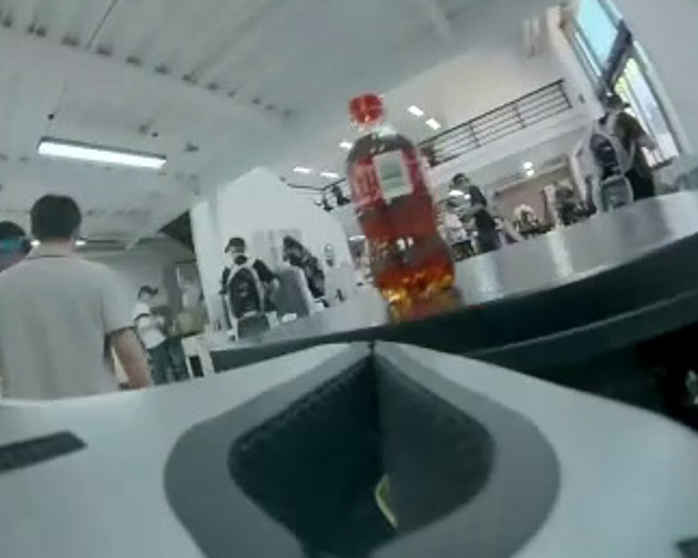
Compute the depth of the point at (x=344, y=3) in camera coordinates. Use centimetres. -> 172.4 centimetres.
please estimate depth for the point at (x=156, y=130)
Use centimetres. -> 271.0 centimetres.
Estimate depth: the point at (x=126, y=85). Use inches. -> 76.7 inches.
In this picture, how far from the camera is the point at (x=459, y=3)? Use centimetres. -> 190.0 centimetres.
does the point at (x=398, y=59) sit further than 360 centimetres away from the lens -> No.
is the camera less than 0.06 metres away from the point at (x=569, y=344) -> No.
